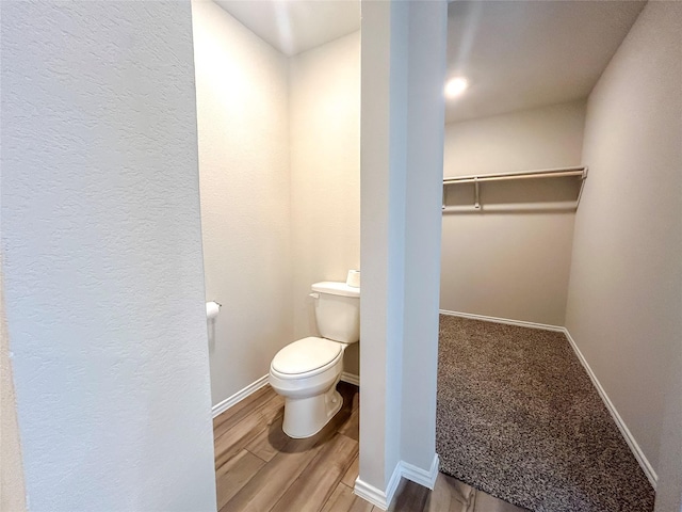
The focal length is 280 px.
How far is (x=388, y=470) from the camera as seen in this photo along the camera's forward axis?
1.17m

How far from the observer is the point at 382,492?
3.78 ft

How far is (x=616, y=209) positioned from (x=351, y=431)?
7.19 ft

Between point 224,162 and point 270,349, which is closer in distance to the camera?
point 224,162

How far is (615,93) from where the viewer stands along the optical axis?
1950mm

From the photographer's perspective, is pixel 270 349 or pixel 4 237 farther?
pixel 270 349

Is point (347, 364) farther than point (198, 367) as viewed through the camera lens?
Yes

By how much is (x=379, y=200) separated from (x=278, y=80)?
1.50 meters

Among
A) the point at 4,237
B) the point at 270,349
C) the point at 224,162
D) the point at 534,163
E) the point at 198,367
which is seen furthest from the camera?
the point at 534,163

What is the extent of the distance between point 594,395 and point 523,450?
3.02 feet

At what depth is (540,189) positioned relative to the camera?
2.92m

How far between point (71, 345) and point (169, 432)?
0.78 feet

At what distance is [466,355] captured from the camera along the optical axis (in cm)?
250

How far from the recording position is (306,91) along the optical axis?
1.99m

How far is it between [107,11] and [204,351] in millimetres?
567

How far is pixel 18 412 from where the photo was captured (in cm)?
34

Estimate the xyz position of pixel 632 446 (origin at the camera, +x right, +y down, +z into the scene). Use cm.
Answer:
(149, 97, 143)

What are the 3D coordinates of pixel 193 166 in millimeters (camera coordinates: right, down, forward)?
(-277, -167, 524)

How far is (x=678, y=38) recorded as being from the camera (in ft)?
4.13

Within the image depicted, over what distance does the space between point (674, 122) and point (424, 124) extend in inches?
46.9

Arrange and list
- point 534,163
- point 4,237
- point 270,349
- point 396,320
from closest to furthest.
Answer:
point 4,237, point 396,320, point 270,349, point 534,163

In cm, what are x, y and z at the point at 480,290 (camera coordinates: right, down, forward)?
(167, 42, 336)

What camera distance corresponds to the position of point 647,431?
1.33 m
